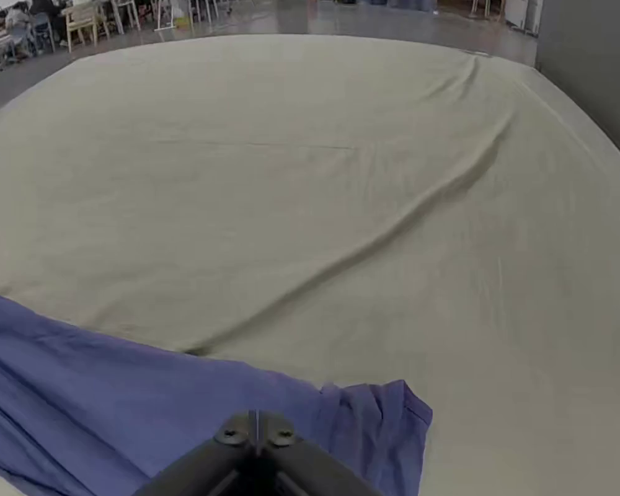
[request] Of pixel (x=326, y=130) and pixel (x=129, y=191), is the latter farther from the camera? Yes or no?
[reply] No.
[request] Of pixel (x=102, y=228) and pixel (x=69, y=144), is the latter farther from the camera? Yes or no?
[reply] Yes.
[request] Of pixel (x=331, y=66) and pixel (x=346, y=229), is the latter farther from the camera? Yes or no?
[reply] No.
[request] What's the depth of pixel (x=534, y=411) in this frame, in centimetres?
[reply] 26.8 cm.
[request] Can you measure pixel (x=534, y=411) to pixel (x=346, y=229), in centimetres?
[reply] 28.9 cm.
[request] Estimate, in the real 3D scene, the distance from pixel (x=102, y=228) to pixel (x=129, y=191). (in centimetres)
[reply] 8.3 cm.
